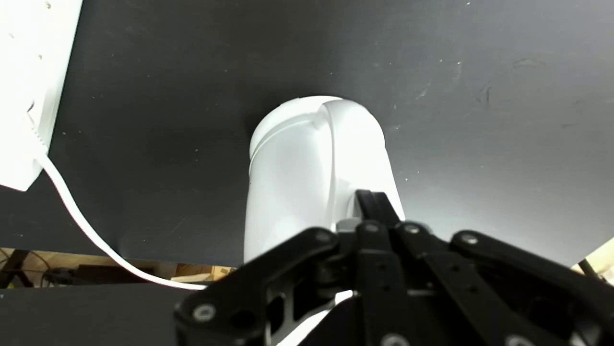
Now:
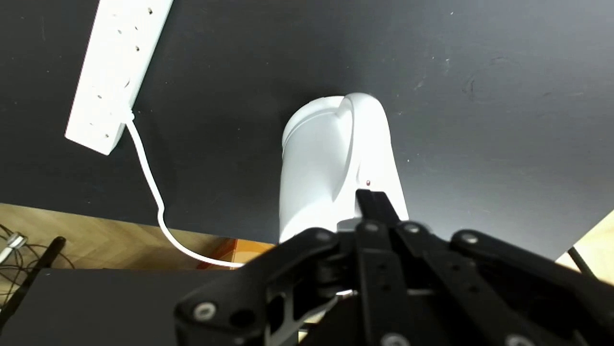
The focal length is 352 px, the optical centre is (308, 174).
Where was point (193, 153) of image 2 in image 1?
[142, 178]
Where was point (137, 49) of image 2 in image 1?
[40, 57]
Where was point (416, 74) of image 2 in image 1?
[418, 81]
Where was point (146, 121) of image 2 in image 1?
[75, 144]
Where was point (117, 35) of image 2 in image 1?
[9, 40]
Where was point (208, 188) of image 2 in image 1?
[166, 216]
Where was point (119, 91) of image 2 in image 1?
[21, 116]
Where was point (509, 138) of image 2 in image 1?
[526, 152]
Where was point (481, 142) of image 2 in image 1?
[493, 157]
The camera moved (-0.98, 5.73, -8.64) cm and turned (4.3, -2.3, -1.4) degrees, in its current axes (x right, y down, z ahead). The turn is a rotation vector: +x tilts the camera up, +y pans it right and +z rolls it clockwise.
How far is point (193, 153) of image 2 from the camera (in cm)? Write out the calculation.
Match in image 1: (142, 178)
Lens distortion: small
With the camera's turn undone = (142, 178) rotated by (-4.3, 2.3, 1.4) degrees = (158, 200)
Parallax in y = 200 − 153 = 47 px
Pixels from centre = 200 − 174 = 26 px
Depth = (focal length × move down − pixels from centre × move ahead) ÷ parallax = (352 × 5.73 − 26 × (-8.64)) ÷ 47 = (2016.96 − (-224.64)) ÷ 47 = 2241.6 ÷ 47 = 47.7 cm
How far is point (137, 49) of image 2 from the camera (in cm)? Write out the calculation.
Match in image 1: (40, 57)
Lens distortion: small
With the camera's turn undone = (40, 57) rotated by (-4.3, 2.3, 1.4) degrees = (70, 83)
Parallax in x = 70 − 137 = -67 px
Pixels from centre = 70 − 308 = -238 px
Depth = (focal length × move right − pixels from centre × move ahead) ÷ parallax = (352 × (-0.98) − (-238) × (-8.64)) ÷ (-67) = (-344.96 − 2056.32) ÷ (-67) = -2401.28 ÷ (-67) = 35.8 cm
